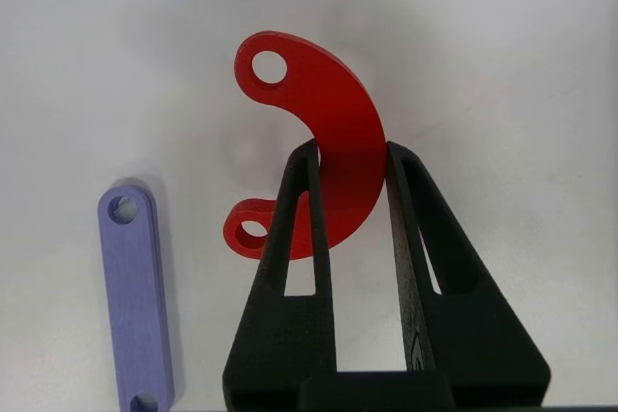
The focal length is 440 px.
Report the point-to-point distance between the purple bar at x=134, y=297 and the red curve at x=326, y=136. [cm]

9.3

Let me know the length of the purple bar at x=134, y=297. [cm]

7.8

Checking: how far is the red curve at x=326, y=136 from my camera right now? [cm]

12.3

